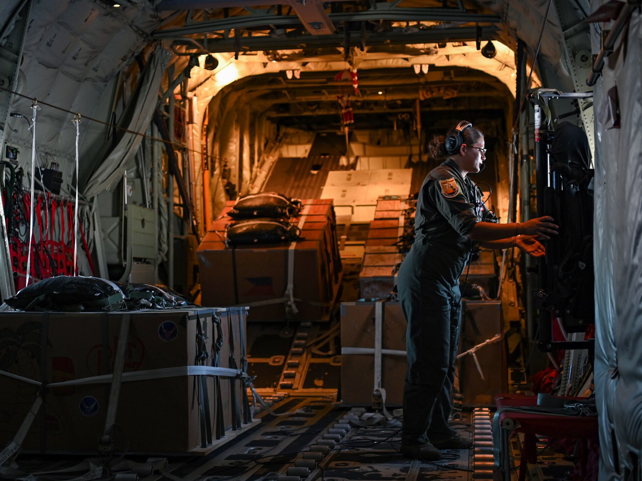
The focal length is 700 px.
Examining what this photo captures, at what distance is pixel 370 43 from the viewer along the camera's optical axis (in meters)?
8.66

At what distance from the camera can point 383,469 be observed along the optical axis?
12.5ft

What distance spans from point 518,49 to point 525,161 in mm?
1243

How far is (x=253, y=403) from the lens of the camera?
5.87 meters

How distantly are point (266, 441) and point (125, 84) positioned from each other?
203 inches

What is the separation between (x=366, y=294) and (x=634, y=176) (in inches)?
234

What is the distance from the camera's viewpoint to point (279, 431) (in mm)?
5103

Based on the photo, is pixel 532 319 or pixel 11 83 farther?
pixel 532 319

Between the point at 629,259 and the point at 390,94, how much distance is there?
11515 mm

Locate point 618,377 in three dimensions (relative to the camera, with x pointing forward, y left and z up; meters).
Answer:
(2.28, -0.98, -0.45)

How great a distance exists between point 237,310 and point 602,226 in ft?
10.4

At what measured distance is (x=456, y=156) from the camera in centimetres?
429

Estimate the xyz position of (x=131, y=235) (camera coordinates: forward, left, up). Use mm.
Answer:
(8323, 2257, 64)

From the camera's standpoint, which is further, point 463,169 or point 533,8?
point 533,8

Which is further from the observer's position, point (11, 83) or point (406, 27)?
point (406, 27)

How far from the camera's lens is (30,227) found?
6583mm

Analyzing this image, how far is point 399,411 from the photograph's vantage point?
18.3 ft

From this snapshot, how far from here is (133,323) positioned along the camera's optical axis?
13.4 feet

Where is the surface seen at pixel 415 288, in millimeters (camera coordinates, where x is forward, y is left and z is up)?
(4126, -557, -284)

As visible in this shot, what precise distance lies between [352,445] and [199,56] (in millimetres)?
6438

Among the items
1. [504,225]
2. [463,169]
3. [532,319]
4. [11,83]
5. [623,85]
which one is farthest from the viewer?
[532,319]

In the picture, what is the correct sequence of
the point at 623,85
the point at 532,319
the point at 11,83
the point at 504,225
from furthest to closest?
the point at 532,319 > the point at 11,83 > the point at 504,225 > the point at 623,85

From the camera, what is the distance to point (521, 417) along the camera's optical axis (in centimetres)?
281
